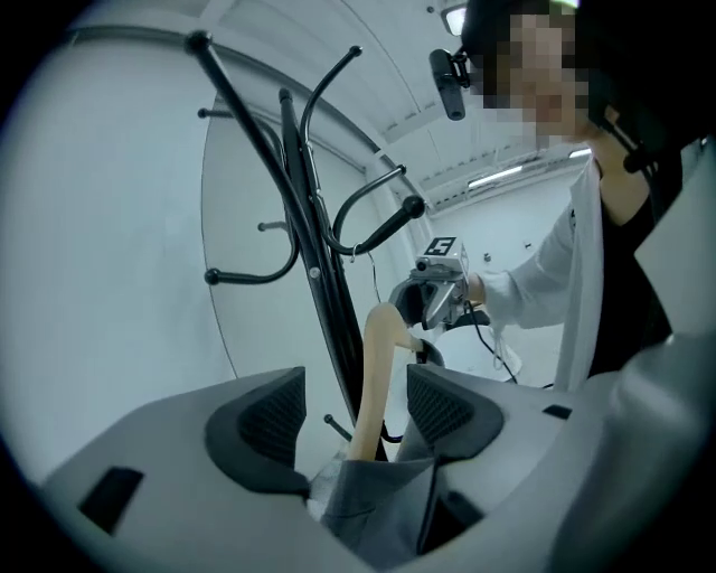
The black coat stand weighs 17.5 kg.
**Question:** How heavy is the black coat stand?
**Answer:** The black coat stand weighs 17.5 kg.

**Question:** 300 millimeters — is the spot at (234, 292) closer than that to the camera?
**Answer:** no

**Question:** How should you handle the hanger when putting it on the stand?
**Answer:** Hold it steady and guide its metal hook over one of the arms before gently letting go.

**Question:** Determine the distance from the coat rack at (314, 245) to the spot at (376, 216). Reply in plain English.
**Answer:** roughly 1665 millimeters

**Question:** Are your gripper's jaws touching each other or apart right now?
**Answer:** Apart

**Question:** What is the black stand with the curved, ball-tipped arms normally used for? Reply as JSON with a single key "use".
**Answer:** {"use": "hanging coats and other clothes"}

